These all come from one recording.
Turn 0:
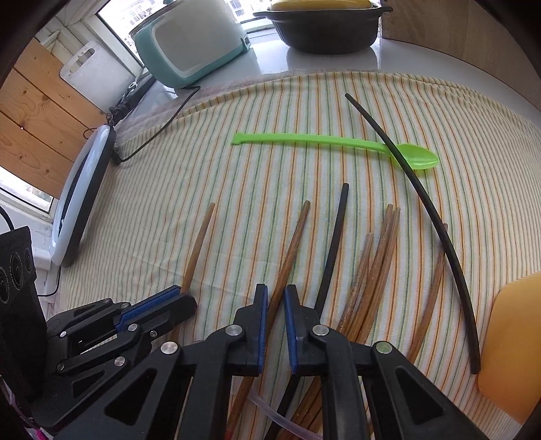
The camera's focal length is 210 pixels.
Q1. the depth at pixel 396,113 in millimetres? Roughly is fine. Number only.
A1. 139

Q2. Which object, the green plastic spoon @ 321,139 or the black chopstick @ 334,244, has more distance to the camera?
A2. green plastic spoon

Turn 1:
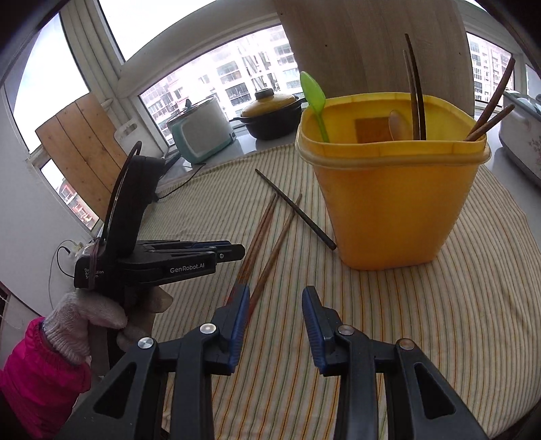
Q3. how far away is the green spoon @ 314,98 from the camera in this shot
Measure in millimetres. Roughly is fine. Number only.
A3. 148

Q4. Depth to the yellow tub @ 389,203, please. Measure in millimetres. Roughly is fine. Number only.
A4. 113

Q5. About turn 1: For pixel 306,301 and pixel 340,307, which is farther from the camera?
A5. pixel 340,307

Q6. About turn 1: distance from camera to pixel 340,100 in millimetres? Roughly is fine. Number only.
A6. 157

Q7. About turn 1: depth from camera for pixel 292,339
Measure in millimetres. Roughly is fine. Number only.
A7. 176

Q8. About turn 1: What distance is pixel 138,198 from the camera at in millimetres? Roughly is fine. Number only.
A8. 130

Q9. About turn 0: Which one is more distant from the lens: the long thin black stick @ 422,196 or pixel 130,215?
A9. pixel 130,215

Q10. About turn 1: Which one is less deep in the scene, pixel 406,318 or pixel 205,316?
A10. pixel 406,318

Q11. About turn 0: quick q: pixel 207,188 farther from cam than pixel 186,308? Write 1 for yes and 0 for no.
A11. 1

